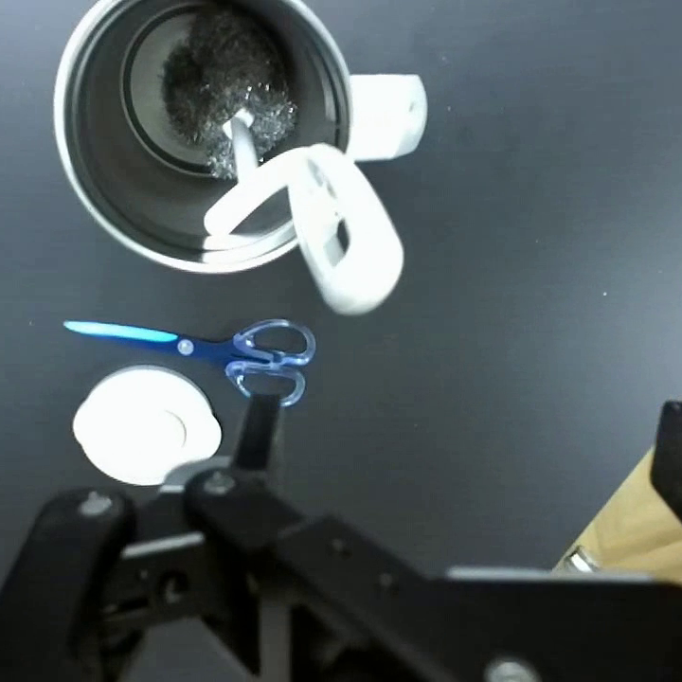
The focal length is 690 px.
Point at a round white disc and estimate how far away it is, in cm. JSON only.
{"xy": [142, 431], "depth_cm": 46.9}
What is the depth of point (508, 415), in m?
0.537
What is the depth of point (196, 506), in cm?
11.0
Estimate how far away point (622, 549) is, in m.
1.650
